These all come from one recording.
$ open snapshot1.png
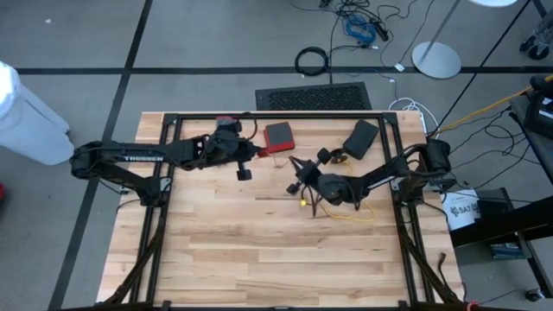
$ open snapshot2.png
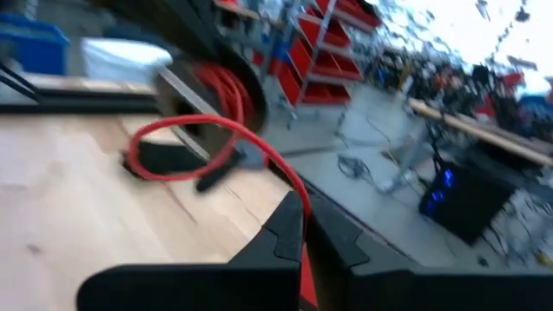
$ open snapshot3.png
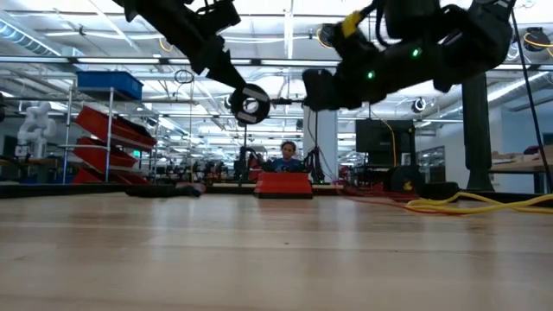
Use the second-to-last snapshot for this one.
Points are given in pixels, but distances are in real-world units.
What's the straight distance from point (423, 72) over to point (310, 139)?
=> Point (310, 139) lies at a distance from point (423, 72) of about 2.64 m.
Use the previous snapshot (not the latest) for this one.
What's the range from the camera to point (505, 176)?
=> The estimated depth of point (505, 176) from the camera is 1.91 m.
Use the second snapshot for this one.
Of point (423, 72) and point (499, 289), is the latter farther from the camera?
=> No.
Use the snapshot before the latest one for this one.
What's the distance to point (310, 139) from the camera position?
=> The distance between the camera and point (310, 139) comes out to 2.98 m.
